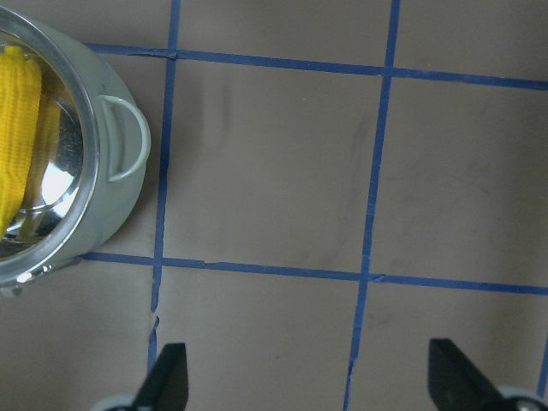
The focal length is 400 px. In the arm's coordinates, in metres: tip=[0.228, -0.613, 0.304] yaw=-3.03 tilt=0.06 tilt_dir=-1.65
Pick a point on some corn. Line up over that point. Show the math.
Corn: at (20, 73)
Spot straight below the gripper: (285, 244)
Gap right in the image ~ -0.236 m
Gap up in the image ~ 0.174 m
Image right, in the arm's axes = (cos(yaw), sin(yaw)) = (cos(-3.03), sin(-3.03)) = (-0.994, -0.111)
Image up, in the arm's axes = (-sin(yaw), cos(yaw)) = (0.111, -0.994)
Move = gap right * image right + gap up * image up = -0.236 * (-0.994, -0.111) + 0.174 * (0.111, -0.994) = (0.254, -0.147) m
Goal = tip + move = (0.228, -0.613) + (0.254, -0.147) = (0.482, -0.760) m
Length of the move = sqrt(0.254**2 + (-0.147)**2) = 0.293 m
Lined up to begin with (within 0.02 m)? 0.293 >= 0.02, so no
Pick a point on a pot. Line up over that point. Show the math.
Pot: at (88, 183)
Spot straight below the gripper: (285, 244)
Gap right in the image ~ -0.162 m
Gap up in the image ~ 0.073 m
Image right, in the arm's axes = (cos(yaw), sin(yaw)) = (cos(-3.03), sin(-3.03)) = (-0.994, -0.111)
Image up, in the arm's axes = (-sin(yaw), cos(yaw)) = (0.111, -0.994)
Move = gap right * image right + gap up * image up = -0.162 * (-0.994, -0.111) + 0.073 * (0.111, -0.994) = (0.169, -0.055) m
Goal = tip + move = (0.228, -0.613) + (0.169, -0.055) = (0.397, -0.668) m
Length of the move = sqrt(0.169**2 + (-0.055)**2) = 0.178 m
Lined up to begin with (within 0.02 m)? 0.178 >= 0.02, so no
